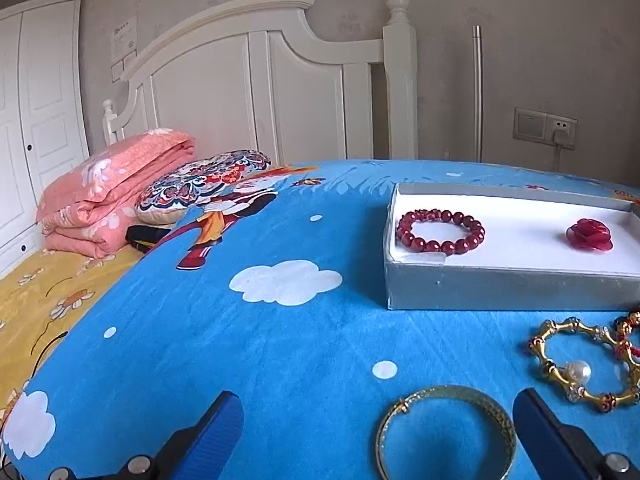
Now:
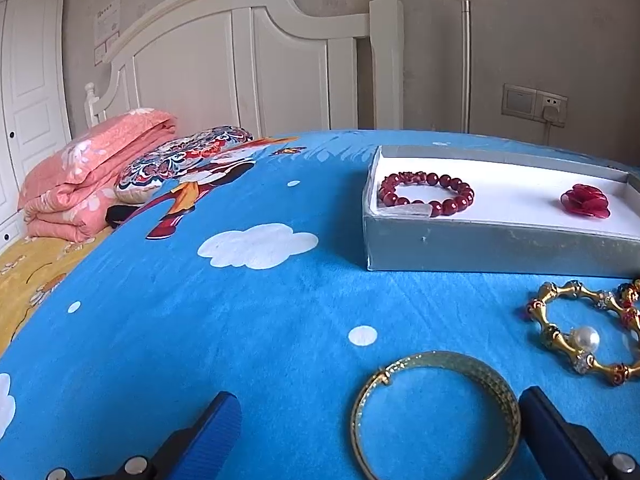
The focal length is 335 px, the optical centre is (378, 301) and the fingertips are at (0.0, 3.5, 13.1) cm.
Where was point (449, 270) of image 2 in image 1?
[461, 309]
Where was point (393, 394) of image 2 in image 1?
[411, 421]
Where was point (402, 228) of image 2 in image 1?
[419, 273]
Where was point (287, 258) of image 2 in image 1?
[315, 295]
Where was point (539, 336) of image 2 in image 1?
[537, 369]
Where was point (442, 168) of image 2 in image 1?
[456, 205]
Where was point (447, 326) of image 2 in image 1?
[457, 360]
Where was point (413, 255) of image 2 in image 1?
[429, 296]
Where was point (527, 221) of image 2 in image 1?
[530, 265]
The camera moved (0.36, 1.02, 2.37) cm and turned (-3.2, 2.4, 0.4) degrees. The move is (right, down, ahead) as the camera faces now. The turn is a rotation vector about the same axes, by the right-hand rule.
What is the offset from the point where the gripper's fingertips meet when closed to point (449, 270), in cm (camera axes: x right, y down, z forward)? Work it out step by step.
Same point in image 1: (461, 309)
Lens distortion: small
Corrected for the turn = (461, 309) rotated by (3.2, -2.4, -0.4) degrees = (446, 290)
Parallax in y = 290 - 270 = 20 px
Pixels from centre = 290 - 301 = -11 px
Depth = (focal length · move down - pixels from centre · move ahead) / parallax = (335 · 1.02 - (-11) · 2.37) / 20 = (341.7 - (-26.07)) / 20 = 367.77 / 20 = 18.4 cm
Right of the camera = (x - centre x) · depth / focal length = (449 - 378) · 18.4 / 335 = 3.9 cm
Down from the camera = (y - centre y) · depth / focal length = (270 - 301) · 18.4 / 335 = -1.7 cm
From the fingertips = (right, down, depth) - fingertips = (3.9, -1.7, 18.4) - (0.0, 3.5, 13.1) = (3.9, -5.2, 5.3) cm
Is that point where the fingertips would close? no
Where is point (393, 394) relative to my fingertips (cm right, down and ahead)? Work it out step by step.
Same point in image 1: (411, 421)
Lens distortion: small
Corrected for the turn = (411, 421) rotated by (3.2, -2.4, -0.4) degrees = (397, 400)
Parallax in y = 400 - 394 = 6 px, too small to triangulate
Depth ≈ 12.3 cm
Right of the camera = (x - centre x) · depth / focal length = (393 - 378) · 12.3 / 335 = 0.6 cm
Down from the camera = (y - centre y) · depth / focal length = (394 - 301) · 12.3 / 335 = 3.4 cm
From the fingertips = (right, down, depth) - fingertips = (0.6, 3.4, 12.3) - (0.0, 3.5, 13.1) = (0.6, -0.1, -0.8) cm
Is that point where the fingertips would close? yes
